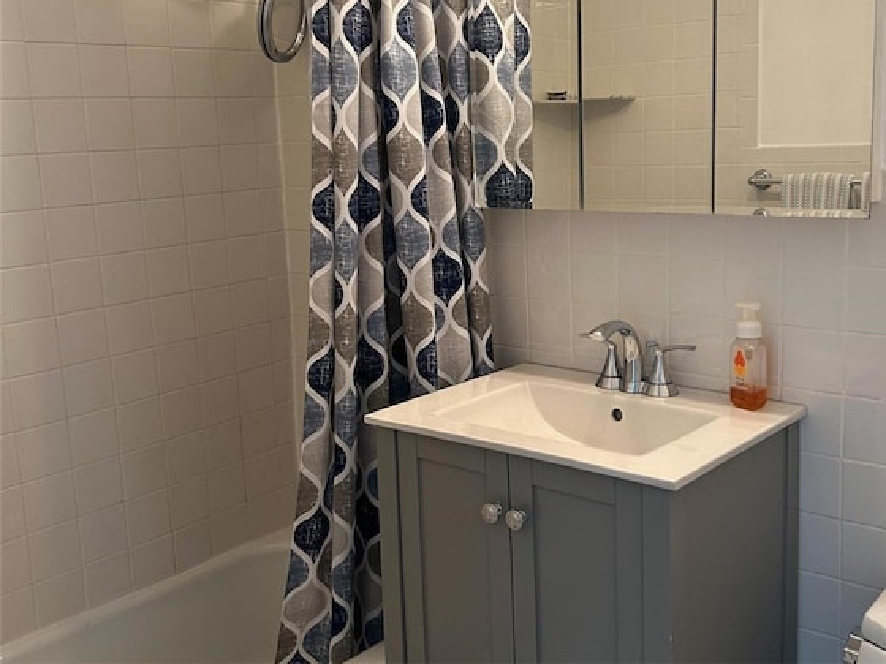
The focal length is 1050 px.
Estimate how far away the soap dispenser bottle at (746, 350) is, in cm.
171.1
